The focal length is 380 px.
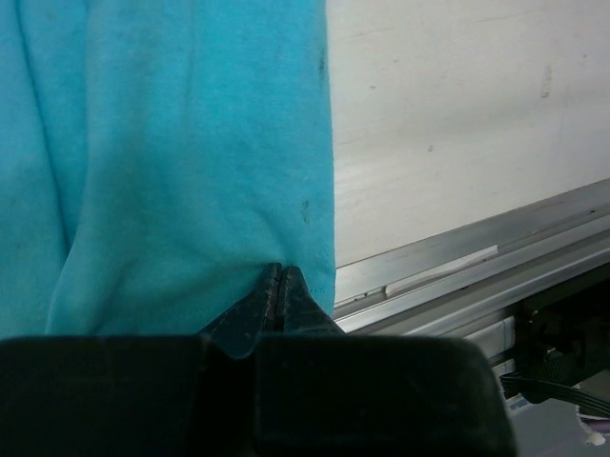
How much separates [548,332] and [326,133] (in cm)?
18.2

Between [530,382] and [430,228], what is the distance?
0.131 meters

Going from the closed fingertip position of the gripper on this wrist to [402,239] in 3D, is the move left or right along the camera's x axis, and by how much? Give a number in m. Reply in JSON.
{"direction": "right", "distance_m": 0.052}

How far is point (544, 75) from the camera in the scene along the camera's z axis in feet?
0.559

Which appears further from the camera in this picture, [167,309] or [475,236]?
[475,236]

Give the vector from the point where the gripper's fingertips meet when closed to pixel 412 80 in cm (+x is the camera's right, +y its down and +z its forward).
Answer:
(5.1, -7.8, 0.1)

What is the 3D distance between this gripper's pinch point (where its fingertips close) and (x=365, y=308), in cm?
5.2

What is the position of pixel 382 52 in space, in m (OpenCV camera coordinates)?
(0.033, -0.069, 0.143)

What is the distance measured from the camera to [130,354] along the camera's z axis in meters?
0.034

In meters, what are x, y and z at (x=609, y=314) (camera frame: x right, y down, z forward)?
(0.192, 0.051, 0.228)

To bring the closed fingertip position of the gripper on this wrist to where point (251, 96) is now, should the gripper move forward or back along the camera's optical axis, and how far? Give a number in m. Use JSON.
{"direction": "back", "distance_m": 0.021}

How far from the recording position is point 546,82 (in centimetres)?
17.2

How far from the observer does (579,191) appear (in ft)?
0.669

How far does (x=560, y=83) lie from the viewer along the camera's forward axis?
0.573ft

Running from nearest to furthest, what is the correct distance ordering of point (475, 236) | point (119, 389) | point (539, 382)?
point (119, 389)
point (475, 236)
point (539, 382)

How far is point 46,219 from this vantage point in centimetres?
11.6

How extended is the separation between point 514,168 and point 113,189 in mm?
174

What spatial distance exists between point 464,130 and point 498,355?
136 mm

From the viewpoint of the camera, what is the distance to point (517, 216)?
195 mm

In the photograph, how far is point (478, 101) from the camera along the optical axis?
0.162m

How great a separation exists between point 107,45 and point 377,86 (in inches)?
3.74

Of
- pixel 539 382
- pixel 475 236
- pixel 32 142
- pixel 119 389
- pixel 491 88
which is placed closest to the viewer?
pixel 119 389

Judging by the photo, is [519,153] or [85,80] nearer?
[85,80]

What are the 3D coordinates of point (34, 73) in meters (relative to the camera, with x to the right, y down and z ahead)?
(-0.078, -0.047, 0.110)

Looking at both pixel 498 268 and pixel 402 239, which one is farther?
pixel 498 268

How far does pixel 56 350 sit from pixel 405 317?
0.175 meters

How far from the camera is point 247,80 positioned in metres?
0.127
